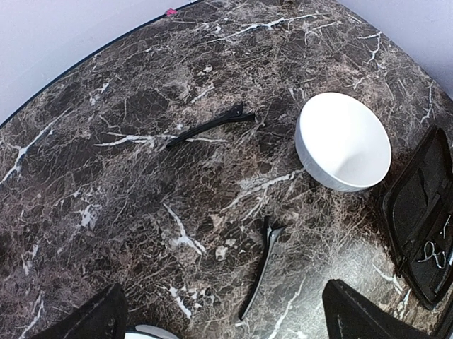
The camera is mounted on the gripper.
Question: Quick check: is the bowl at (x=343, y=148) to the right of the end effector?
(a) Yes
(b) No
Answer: (a) Yes

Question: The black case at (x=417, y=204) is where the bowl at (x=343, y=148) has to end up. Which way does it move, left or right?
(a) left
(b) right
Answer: (b) right

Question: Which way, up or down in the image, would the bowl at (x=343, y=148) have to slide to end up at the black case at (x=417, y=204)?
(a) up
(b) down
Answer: (b) down

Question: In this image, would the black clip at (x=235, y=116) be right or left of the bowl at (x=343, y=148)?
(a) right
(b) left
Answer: (b) left

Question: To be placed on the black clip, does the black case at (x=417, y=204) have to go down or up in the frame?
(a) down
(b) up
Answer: (b) up

